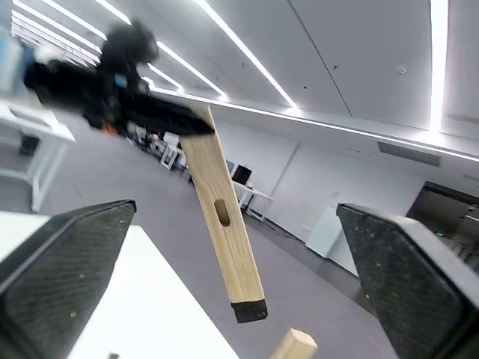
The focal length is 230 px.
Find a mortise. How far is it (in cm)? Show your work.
Pixel: (220, 206)
Edges: (218, 199), (226, 226)
Apparent size = √((226 − 218)² + (226 − 199)²) = 28 px
Actual size ≈ 2.6 cm
Depth = focal length × actual size ÷ apparent size = 230 × 2.6 ÷ 28 = 21.4 cm
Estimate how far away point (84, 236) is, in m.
0.061
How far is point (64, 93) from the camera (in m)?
0.188
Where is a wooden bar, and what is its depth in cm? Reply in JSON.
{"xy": [203, 152], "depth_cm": 21.0}
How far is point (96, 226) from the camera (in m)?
0.067
